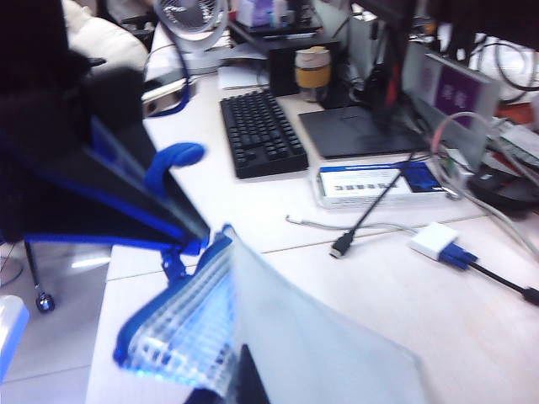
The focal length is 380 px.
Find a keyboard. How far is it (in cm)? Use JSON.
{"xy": [266, 147], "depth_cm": 71.0}
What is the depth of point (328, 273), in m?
0.487
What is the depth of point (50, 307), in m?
1.410
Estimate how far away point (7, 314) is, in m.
0.458
